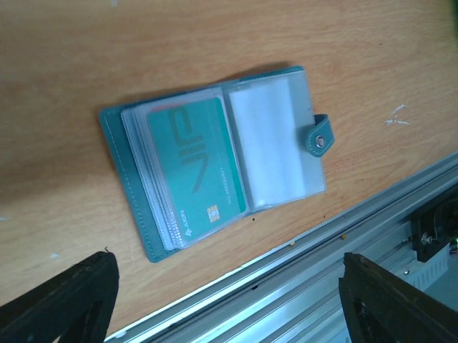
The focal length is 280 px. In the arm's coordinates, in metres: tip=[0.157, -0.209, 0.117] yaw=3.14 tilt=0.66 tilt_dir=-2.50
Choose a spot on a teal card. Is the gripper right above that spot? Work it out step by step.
Teal card: at (197, 168)
Spot straight below the gripper: (150, 212)
Offset right in the image ~ 0.030 m
Offset up in the image ~ 0.027 m
Image right, in the arm's axes = (cos(yaw), sin(yaw)) = (cos(3.14), sin(3.14)) = (-1.000, 0.002)
Image up, in the arm's axes = (-sin(yaw), cos(yaw)) = (-0.002, -1.000)
Move = offset right * image right + offset up * image up = 0.030 * (-1.000, 0.002) + 0.027 * (-0.002, -1.000) = (-0.030, -0.027) m
Goal = tip + move = (0.157, -0.209) + (-0.030, -0.027) = (0.127, -0.236) m
Length of the move = sqrt((-0.030)**2 + (-0.027)**2) = 0.040 m
Lined up (within 0.02 m)? 0.040 >= 0.02, so no
